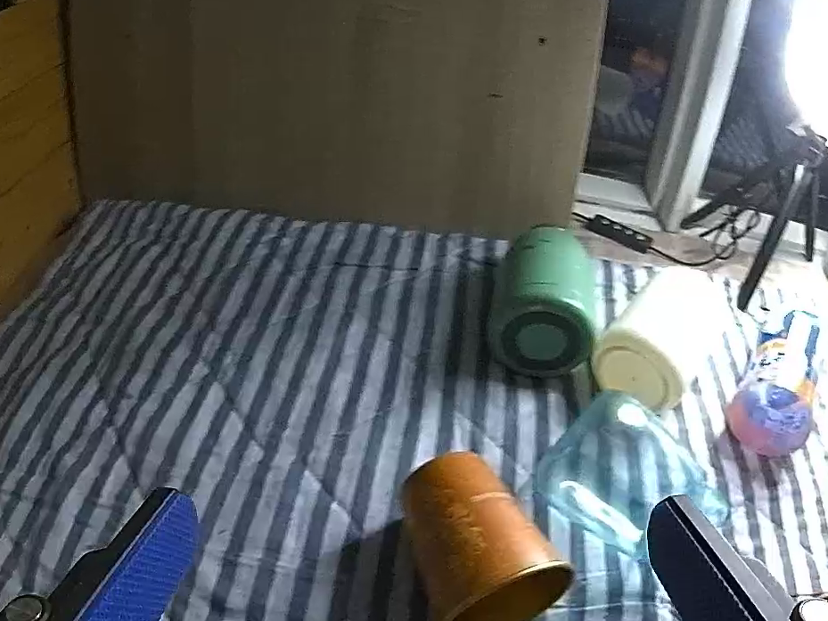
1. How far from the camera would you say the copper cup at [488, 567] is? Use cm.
Somewhere near 22.6 centimeters.
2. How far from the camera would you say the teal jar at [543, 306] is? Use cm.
Somewhere near 35.9 centimeters.
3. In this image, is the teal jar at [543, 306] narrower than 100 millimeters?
yes
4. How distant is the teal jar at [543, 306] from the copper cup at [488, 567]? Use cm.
18.7 centimeters or so.
